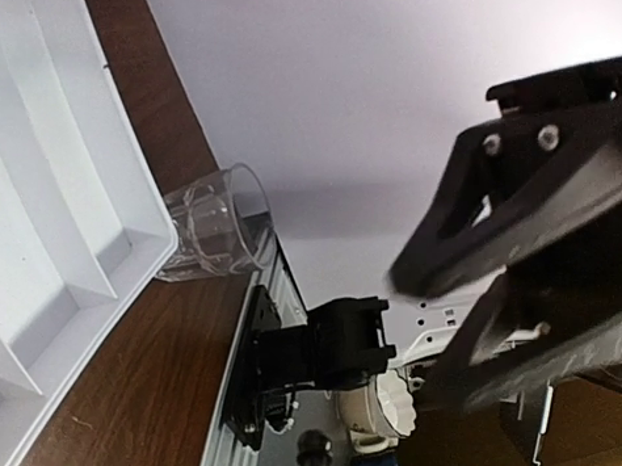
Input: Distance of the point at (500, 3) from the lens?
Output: 42.9 cm
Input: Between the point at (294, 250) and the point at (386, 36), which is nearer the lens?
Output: the point at (386, 36)
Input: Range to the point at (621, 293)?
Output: 11.0 cm
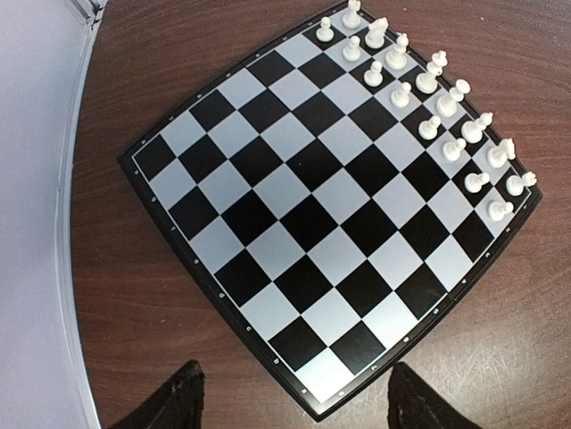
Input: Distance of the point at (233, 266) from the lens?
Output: 21.6 cm
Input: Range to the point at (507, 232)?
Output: 21.1 cm
